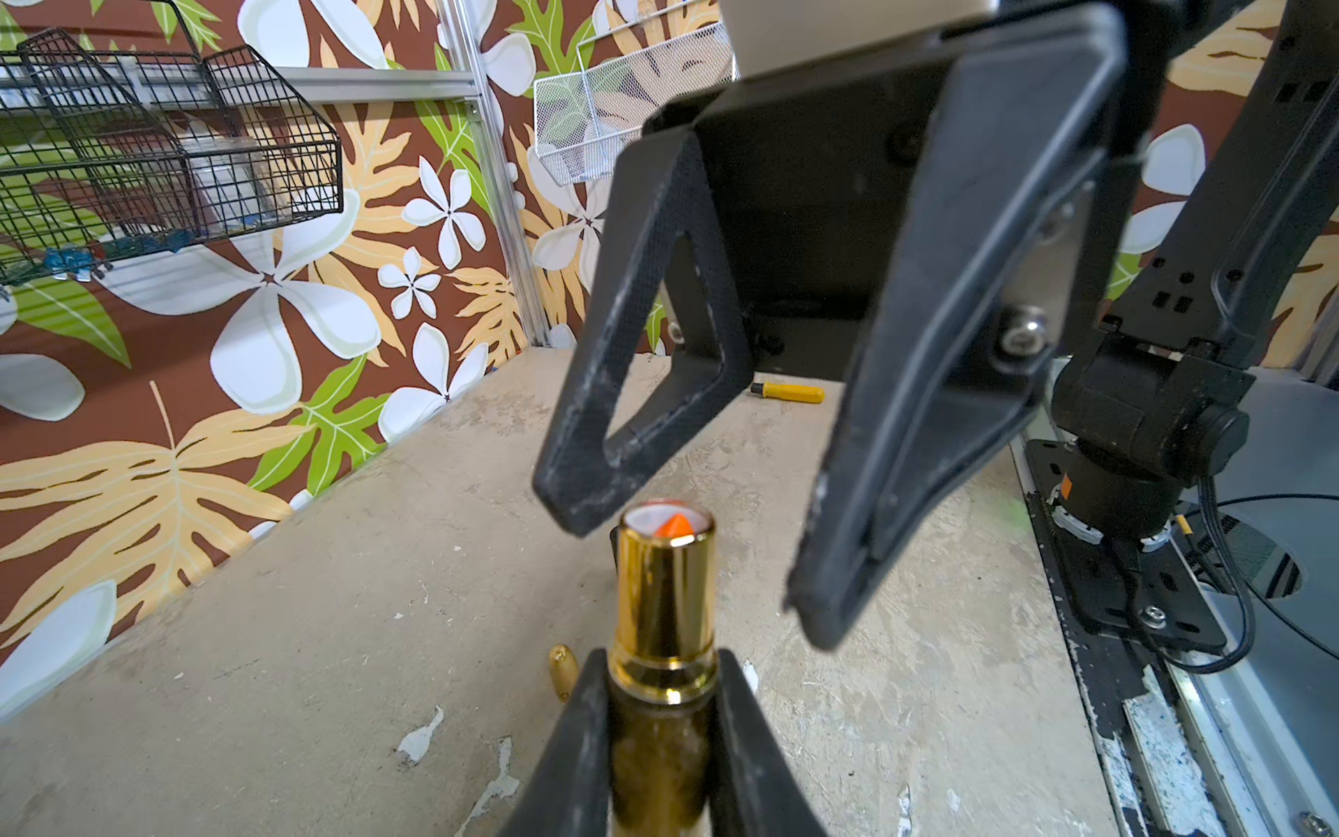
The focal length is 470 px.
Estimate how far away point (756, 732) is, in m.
0.071
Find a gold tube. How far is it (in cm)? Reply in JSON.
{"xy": [662, 655], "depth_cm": 7.4}
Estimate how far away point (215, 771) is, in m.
0.304
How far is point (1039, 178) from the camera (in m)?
0.059
